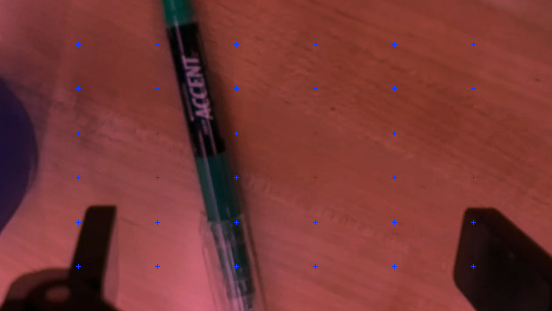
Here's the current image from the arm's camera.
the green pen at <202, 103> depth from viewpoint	19 cm
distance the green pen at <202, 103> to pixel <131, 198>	5 cm
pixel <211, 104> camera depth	20 cm
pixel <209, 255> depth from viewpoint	21 cm
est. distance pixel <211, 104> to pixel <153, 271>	7 cm
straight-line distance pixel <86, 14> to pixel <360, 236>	12 cm
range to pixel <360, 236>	22 cm
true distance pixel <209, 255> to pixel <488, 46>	11 cm
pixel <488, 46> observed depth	20 cm
